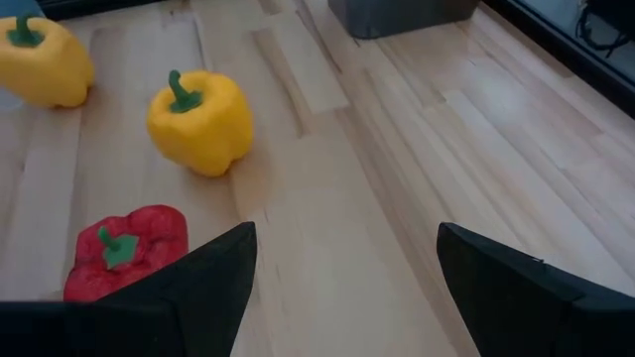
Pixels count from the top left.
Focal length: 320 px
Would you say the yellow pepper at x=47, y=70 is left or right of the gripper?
Left, I think.

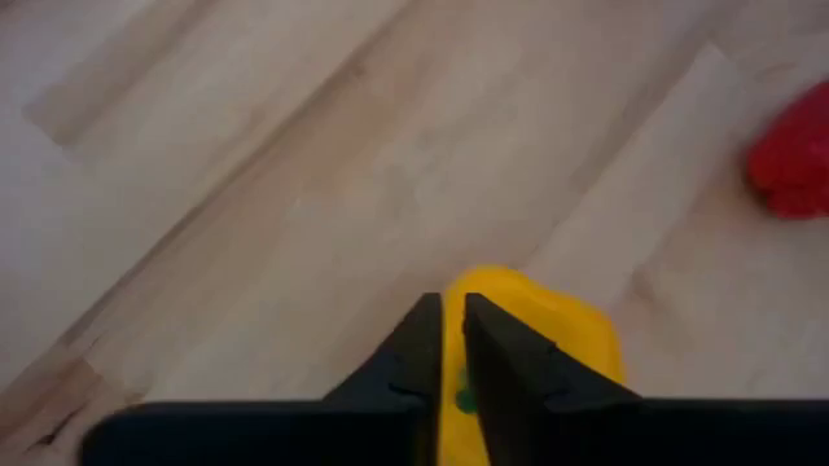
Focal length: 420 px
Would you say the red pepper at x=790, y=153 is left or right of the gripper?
Right, I think.

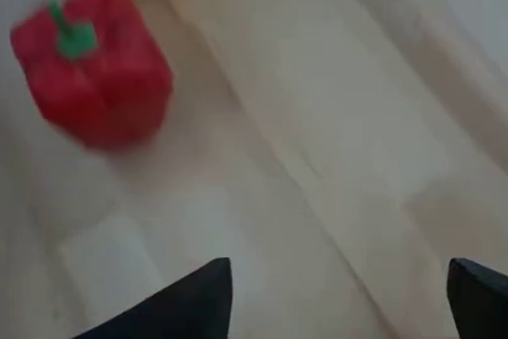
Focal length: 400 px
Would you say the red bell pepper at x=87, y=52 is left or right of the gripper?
Left, I think.

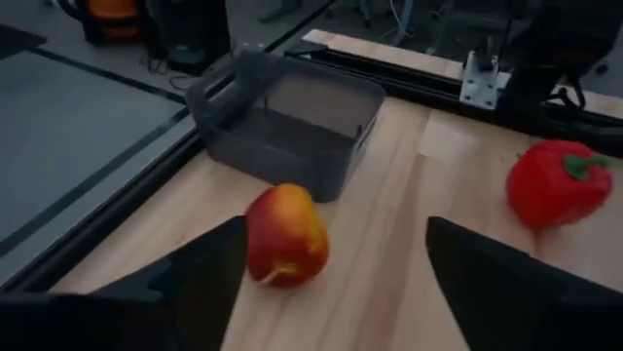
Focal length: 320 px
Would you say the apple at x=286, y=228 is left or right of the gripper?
Left, I think.

